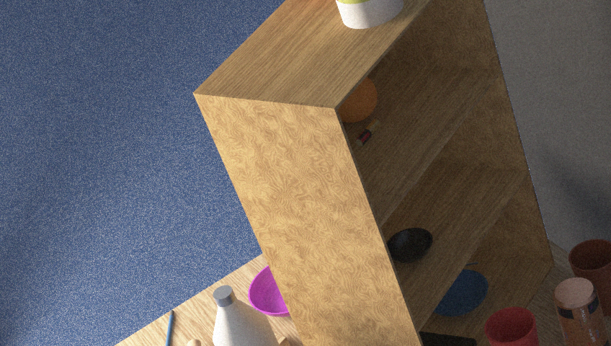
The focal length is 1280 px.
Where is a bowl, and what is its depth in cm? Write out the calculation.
Pixel: (463, 294)
Opposite edges: (451, 316), (480, 274)
Span in the image = √((480 − 451)² + (316 − 274)²) = 51 px
Physical span ≈ 8.9 cm
Distance from the camera = focal length × physical span ÷ span in the image = 1280 × 8.9 ÷ 51 = 223.4 cm
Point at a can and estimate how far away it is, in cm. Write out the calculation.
Pixel: (580, 313)
Opposite edges: (558, 319), (600, 309)
Span in the image = √((600 − 558)² + (319 − 309)²) = 43 px
Physical span ≈ 6.4 cm
Distance from the camera = focal length × physical span ÷ span in the image = 1280 × 6.4 ÷ 43 = 190.5 cm
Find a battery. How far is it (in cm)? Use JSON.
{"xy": [367, 132], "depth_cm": 188.0}
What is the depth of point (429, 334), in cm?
209.0
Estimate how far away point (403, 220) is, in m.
2.04
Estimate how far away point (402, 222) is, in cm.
203.3
